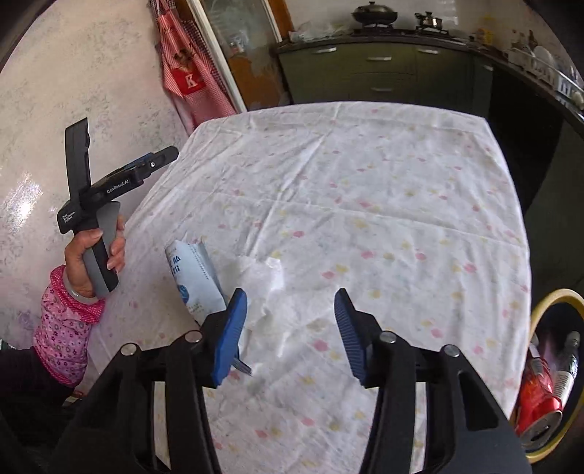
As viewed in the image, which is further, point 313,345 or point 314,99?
point 314,99

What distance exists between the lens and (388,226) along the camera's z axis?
0.654ft

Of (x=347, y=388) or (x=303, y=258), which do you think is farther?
(x=303, y=258)

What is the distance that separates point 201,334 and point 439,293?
0.562ft

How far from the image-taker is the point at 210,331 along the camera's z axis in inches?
3.20

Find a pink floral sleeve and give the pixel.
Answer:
(65, 328)

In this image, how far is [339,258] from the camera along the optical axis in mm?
196

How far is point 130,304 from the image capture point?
0.233 metres

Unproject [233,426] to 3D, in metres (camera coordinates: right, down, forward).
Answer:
(-0.045, 0.150, 0.129)

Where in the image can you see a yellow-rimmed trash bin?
[548,302]

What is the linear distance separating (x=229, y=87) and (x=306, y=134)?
781 mm

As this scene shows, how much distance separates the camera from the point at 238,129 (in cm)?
41.4

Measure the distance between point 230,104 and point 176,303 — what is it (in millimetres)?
993

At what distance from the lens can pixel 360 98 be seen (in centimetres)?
123.3

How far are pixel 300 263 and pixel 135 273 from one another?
24.1 centimetres

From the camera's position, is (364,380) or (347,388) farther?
(347,388)

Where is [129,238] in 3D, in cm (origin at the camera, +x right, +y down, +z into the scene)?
(-28.1, -0.1, 32.1)

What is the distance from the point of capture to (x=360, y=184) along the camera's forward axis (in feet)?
0.792

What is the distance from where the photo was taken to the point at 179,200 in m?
0.334
